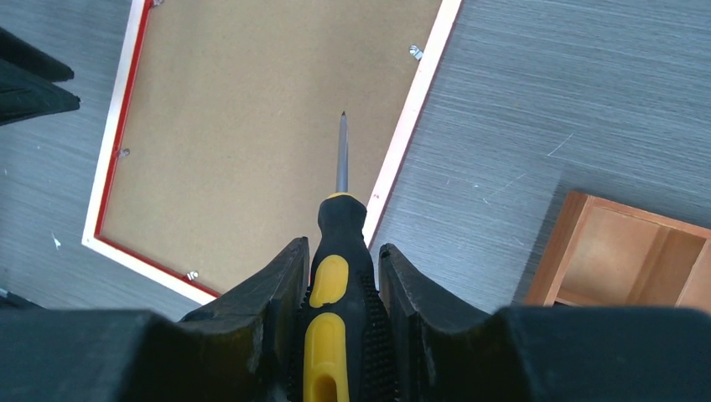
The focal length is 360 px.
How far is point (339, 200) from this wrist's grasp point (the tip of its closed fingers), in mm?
20

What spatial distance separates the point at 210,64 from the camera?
38.7 centimetres

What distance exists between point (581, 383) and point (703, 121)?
38.6cm

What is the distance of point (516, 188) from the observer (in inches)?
13.24

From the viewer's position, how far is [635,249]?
0.315 m

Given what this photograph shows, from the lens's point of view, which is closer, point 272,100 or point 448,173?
point 448,173

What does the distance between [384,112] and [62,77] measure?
32.6cm

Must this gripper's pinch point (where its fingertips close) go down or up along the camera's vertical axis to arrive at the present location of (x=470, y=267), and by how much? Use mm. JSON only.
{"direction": "down", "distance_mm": 43}

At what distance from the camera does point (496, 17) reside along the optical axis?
324mm

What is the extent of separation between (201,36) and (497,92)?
0.309 meters

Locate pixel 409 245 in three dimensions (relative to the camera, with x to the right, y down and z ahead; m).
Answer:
(0.059, 0.041, 0.368)

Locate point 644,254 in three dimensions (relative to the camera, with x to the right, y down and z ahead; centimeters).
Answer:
(25.7, 4.3, 31.4)

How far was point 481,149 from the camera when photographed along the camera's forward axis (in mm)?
340

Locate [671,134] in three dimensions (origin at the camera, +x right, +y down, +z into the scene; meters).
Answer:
(0.268, -0.060, 0.300)

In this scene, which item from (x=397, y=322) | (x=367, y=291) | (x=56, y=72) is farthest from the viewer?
(x=56, y=72)

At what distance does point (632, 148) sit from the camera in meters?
0.308

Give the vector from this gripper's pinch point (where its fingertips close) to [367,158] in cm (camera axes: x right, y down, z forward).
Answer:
(1.9, -6.4, 21.0)

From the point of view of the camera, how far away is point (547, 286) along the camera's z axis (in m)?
0.303

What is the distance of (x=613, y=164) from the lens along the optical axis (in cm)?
31.3

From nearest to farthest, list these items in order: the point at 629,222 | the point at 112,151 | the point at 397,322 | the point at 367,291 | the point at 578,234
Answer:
the point at 397,322 < the point at 367,291 < the point at 578,234 < the point at 629,222 < the point at 112,151

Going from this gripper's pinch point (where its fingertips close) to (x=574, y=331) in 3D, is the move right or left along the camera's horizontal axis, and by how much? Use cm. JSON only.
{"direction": "right", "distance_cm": 2.3}

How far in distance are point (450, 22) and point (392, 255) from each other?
0.918 ft

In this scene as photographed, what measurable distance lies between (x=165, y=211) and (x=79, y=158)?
0.487 feet

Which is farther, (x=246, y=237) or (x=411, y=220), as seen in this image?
(x=246, y=237)

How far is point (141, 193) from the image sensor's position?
42.7 centimetres

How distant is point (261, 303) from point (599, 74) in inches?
13.85

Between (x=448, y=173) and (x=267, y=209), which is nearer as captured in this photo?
(x=448, y=173)
